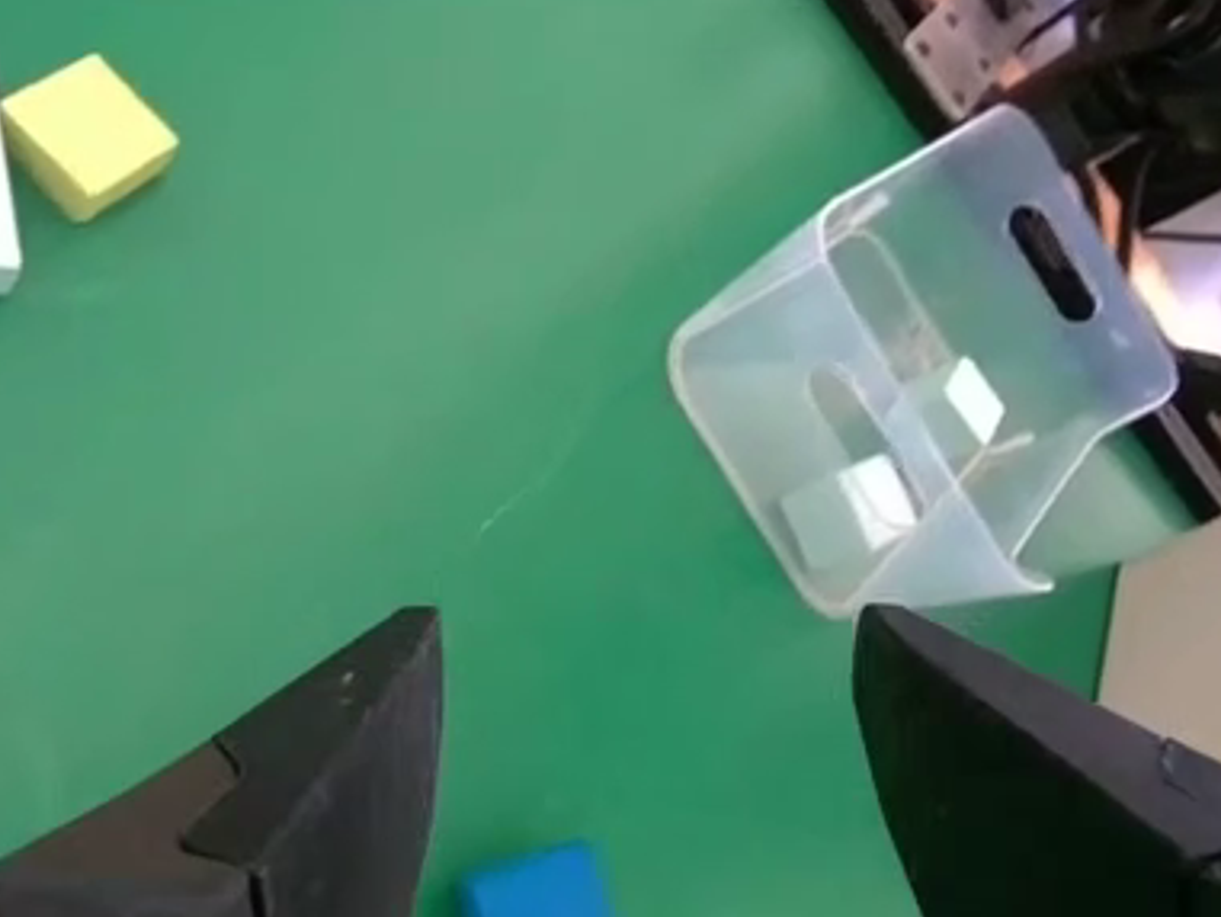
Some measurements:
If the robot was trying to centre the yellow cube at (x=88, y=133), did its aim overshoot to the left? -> No.
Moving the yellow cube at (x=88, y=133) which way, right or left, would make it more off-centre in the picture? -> Left.
